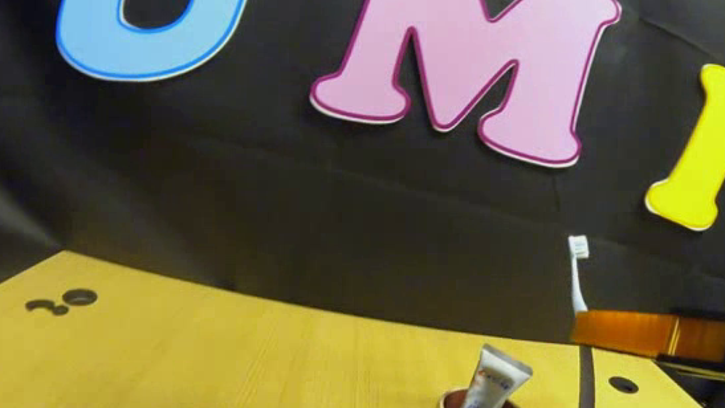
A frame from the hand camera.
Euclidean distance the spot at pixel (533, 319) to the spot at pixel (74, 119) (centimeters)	77.9
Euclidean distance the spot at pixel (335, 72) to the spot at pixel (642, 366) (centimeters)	71.7
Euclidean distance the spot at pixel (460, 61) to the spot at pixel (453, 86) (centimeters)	3.7
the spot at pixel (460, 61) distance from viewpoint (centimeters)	48.1
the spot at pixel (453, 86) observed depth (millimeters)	492
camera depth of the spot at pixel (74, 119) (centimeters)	50.1
